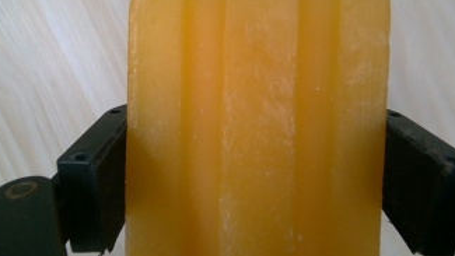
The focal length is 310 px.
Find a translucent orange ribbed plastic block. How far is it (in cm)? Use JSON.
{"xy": [259, 41], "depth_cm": 7.4}
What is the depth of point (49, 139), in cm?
15.2
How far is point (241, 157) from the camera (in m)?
0.075
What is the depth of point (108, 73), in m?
0.155
